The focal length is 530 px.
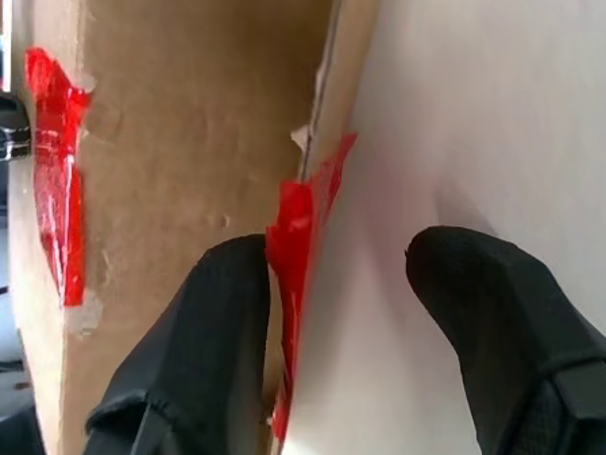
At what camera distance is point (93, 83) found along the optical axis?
8.9cm

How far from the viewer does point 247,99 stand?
10.4cm

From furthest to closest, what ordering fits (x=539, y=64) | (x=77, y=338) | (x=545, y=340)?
1. (x=77, y=338)
2. (x=539, y=64)
3. (x=545, y=340)

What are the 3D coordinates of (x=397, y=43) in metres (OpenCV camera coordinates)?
(0.019, -0.038, 0.106)

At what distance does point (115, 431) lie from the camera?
61 mm

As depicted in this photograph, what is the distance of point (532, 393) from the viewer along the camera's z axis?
6.2 centimetres

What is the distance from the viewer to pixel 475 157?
97 mm

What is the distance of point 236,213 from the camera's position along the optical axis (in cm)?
11.0

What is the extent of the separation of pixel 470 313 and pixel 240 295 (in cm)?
3.4

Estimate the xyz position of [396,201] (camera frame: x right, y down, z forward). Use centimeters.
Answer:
(1.9, -0.5, 11.1)

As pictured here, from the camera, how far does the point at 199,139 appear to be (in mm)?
103

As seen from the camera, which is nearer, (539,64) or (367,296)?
(539,64)

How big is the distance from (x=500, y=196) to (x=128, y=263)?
7.2 centimetres

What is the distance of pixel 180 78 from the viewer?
9.6 centimetres

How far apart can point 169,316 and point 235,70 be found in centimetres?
5.2

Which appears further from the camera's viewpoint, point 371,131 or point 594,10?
point 371,131

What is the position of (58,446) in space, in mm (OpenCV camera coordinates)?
(-55, 49, 124)

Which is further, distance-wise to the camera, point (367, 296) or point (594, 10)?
point (367, 296)

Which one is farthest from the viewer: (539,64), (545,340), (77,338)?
(77,338)

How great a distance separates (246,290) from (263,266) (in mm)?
11

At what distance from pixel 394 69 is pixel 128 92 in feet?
0.171

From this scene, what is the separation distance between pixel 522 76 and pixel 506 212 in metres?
0.024

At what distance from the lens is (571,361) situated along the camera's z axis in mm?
61
